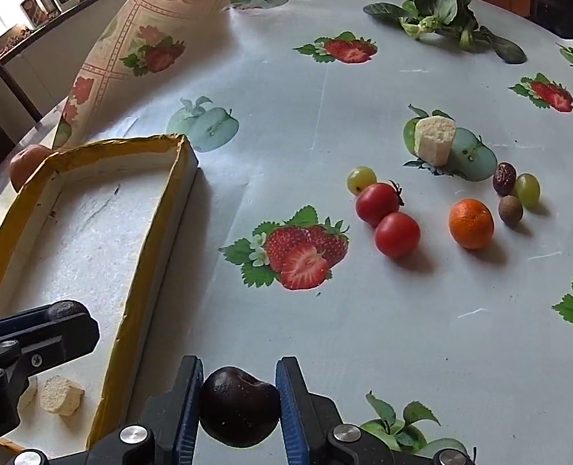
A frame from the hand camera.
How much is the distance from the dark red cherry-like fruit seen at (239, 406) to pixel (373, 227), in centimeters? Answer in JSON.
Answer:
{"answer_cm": 19.2}
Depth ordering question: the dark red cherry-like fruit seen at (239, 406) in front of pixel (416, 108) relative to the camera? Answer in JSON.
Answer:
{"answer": true}
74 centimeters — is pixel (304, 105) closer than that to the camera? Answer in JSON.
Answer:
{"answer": true}
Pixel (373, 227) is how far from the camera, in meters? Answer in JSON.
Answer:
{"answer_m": 0.263}
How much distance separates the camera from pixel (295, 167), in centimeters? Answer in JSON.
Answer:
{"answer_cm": 31.3}
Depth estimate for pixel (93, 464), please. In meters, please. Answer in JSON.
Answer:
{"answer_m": 0.053}
